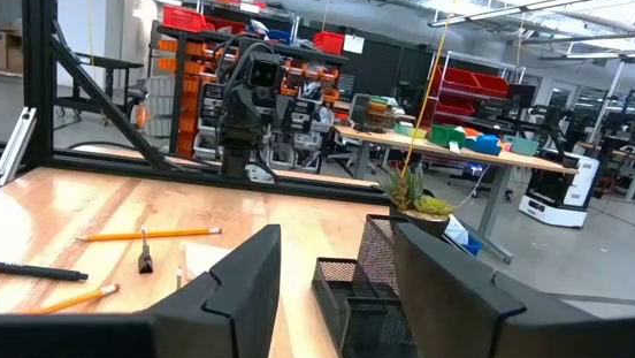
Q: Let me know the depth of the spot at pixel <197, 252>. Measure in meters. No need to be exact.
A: Approximately 0.47 meters.
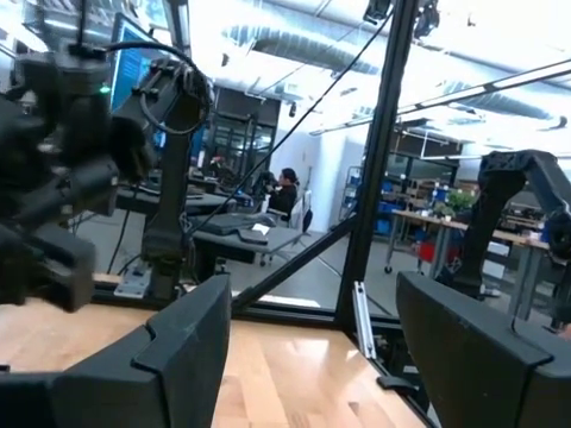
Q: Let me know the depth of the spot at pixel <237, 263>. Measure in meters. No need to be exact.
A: Approximately 1.16 meters.
